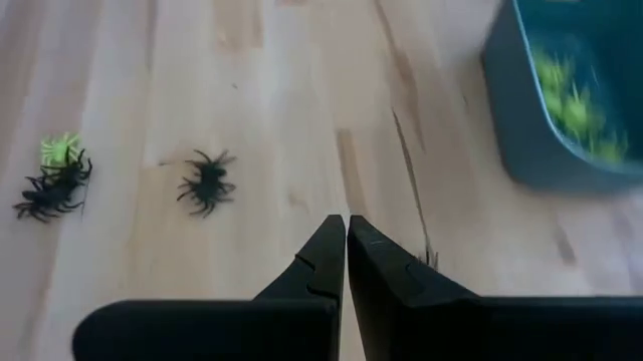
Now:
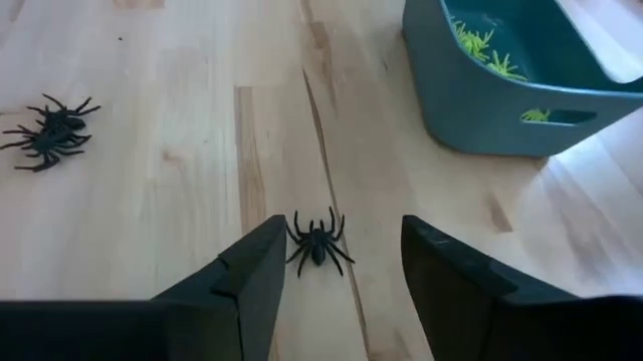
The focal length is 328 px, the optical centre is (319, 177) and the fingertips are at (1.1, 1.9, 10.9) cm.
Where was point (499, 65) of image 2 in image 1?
[578, 100]
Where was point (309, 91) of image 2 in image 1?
[399, 131]
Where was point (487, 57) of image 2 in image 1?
[566, 89]
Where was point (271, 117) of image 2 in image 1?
[370, 160]
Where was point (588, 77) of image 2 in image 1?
out of view
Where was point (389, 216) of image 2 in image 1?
[470, 253]
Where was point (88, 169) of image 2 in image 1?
[237, 213]
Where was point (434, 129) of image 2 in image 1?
[512, 170]
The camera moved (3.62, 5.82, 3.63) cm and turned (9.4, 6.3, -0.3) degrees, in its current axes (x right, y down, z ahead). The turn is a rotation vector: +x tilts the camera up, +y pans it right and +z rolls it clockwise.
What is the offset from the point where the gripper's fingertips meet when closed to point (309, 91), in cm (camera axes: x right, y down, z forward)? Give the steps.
Match in image 1: (399, 131)
Lens distortion: small
Without the rotation = (399, 131) rotated by (-9.4, -6.3, 0.3) degrees = (361, 186)
Shift in y = 186 - 91 = 95 px
Pixels from centre = 186 - 177 = 9 px
Depth = (focal length * move down - pixels from centre * move ahead) / shift = (328 * 5.82 - 9 * 3.63) / 95 = (1908.96 - 32.67) / 95 = 1876.29 / 95 = 19.8 cm
Right of the camera = (x - centre x) * depth / focal length = (309 - 319) * 19.8 / 328 = -0.6 cm
Down from the camera = (y - centre y) * depth / focal length = (91 - 177) * 19.8 / 328 = -5.2 cm
From the fingertips = (right, down, depth) - fingertips = (-0.6, -5.2, 19.8) - (1.1, 1.9, 10.9) = (-1.7, -7.1, 8.9) cm
Between the fingers? no
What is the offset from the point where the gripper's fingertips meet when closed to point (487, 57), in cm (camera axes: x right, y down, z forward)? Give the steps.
Match in image 1: (566, 89)
Lens distortion: small
Without the rotation = (566, 89) rotated by (-9.4, -6.3, 0.3) degrees = (508, 150)
Shift in y = 150 - 57 = 93 px
Pixels from centre = 150 - 177 = -27 px
Depth = (focal length * move down - pixels from centre * move ahead) / shift = (328 * 5.82 - (-27) * 3.63) / 93 = (1908.96 - (-98.01)) / 93 = 2006.97 / 93 = 21.6 cm
Right of the camera ~ 11.2 cm
Down from the camera ~ -8.0 cm
From the fingertips = (right, down, depth) - fingertips = (11.2, -8.0, 21.6) - (1.1, 1.9, 10.9) = (10.1, -9.9, 10.7) cm
Between the fingers? no
